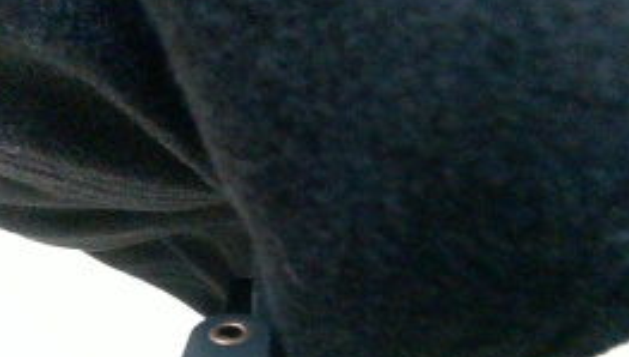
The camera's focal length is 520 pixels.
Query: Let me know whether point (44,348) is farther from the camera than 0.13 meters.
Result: yes
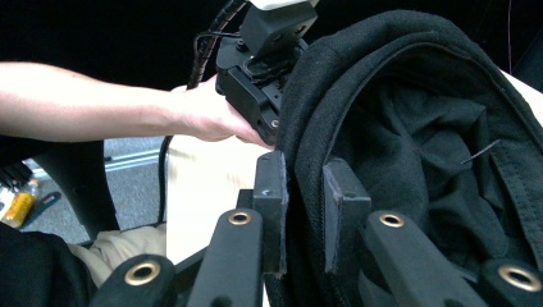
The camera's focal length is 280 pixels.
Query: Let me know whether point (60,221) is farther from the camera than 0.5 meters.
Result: yes
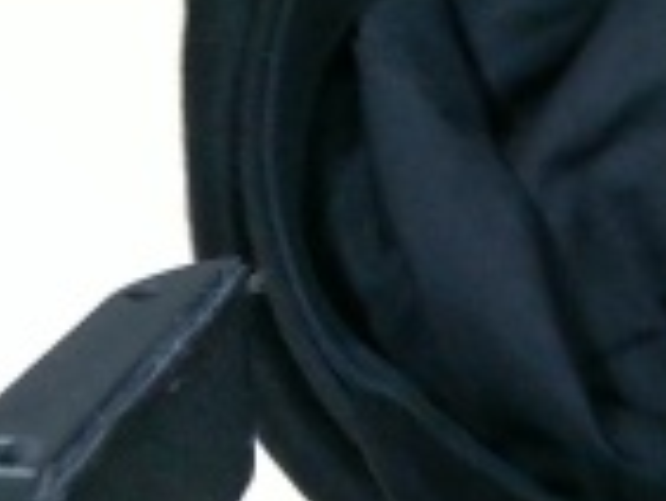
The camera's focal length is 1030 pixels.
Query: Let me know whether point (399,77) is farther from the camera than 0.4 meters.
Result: no
